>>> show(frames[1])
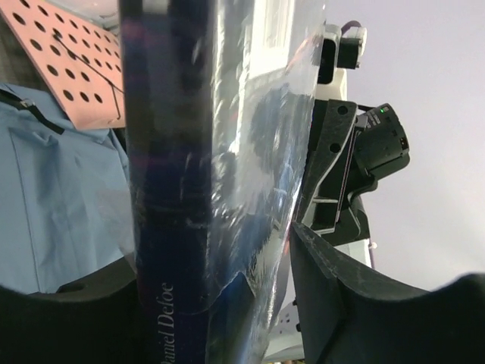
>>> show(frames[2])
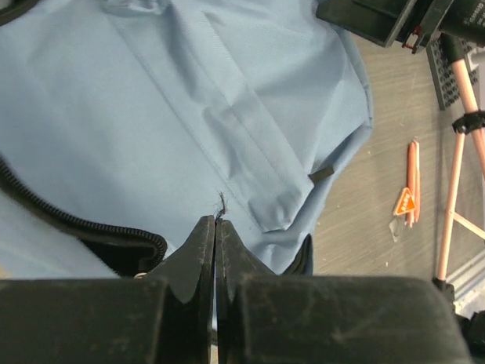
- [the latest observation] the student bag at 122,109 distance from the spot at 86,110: 2.6 centimeters
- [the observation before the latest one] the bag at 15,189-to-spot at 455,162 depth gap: 43.6 centimeters
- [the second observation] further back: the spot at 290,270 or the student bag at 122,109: the spot at 290,270
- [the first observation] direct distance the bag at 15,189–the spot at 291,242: 36.1 centimeters
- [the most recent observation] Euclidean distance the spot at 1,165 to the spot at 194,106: 14.6 centimeters
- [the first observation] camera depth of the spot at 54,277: 38.1 centimeters
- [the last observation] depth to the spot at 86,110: 24.1 centimeters
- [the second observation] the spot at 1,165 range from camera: 21.4 centimeters
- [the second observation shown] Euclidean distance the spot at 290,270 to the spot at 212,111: 15.1 centimeters
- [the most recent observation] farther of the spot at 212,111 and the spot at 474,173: the spot at 474,173
